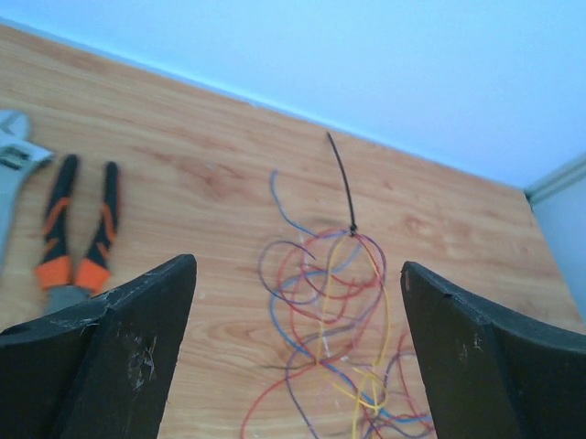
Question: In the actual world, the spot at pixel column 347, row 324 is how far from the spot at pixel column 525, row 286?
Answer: 0.384 m

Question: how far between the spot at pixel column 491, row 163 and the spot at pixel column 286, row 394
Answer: 0.635 m

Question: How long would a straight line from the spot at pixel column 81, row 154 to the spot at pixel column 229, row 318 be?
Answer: 0.227 m

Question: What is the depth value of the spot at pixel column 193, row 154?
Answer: 0.429 m

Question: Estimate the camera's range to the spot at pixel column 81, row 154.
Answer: 0.365 m

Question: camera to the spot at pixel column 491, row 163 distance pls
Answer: 0.731 m

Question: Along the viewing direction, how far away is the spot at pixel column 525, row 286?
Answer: 0.604 m

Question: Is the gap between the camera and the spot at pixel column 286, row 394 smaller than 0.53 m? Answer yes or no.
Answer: Yes

